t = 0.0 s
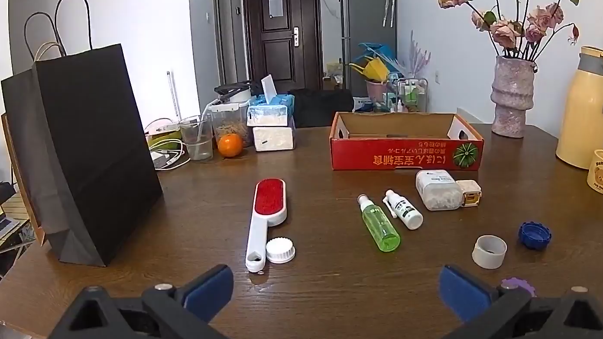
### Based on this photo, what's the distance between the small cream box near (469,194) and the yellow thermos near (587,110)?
Approx. 17.6 inches.

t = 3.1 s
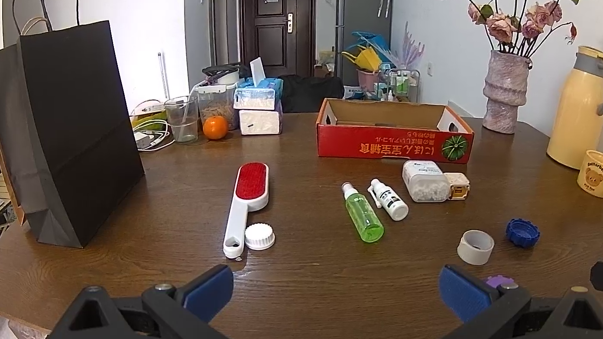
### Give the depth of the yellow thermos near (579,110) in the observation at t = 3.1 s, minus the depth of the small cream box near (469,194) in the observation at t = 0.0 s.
3.5 inches.

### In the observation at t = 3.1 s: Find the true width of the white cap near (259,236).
Approx. 1.6 inches.

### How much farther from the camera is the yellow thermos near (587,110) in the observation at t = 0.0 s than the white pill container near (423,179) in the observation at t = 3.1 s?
3.8 inches.

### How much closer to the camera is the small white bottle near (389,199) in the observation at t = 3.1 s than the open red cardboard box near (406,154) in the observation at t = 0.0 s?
7.0 inches.

